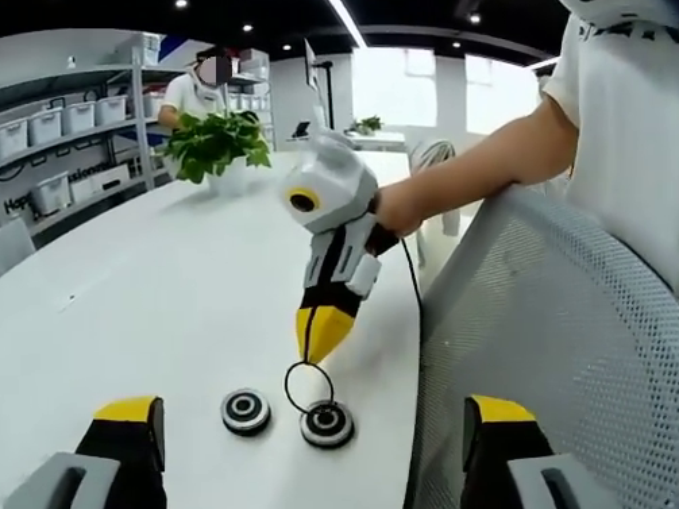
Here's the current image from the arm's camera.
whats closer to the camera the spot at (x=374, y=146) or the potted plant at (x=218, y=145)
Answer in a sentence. The potted plant at (x=218, y=145) is the nearer one.
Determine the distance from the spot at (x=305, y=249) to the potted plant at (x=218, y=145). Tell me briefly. Approximately 53.6 cm.
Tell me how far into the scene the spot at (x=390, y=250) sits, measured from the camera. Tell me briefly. Maybe 50.8 cm.
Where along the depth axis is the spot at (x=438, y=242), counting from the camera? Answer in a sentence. The camera is 119.6 cm from the spot at (x=438, y=242).
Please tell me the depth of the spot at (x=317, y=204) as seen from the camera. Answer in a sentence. Its depth is about 24.7 cm.
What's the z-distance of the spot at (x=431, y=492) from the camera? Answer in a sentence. I'd say 15.8 cm.
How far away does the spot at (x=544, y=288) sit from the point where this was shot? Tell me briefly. Roughly 19.5 cm.
